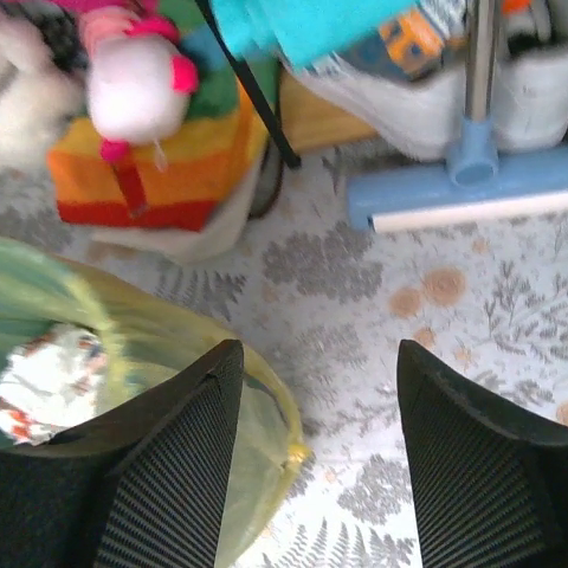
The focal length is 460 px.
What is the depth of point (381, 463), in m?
0.418
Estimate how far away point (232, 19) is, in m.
0.274
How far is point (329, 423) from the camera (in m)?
0.439
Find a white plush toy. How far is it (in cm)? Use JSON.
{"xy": [141, 79], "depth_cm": 45.1}
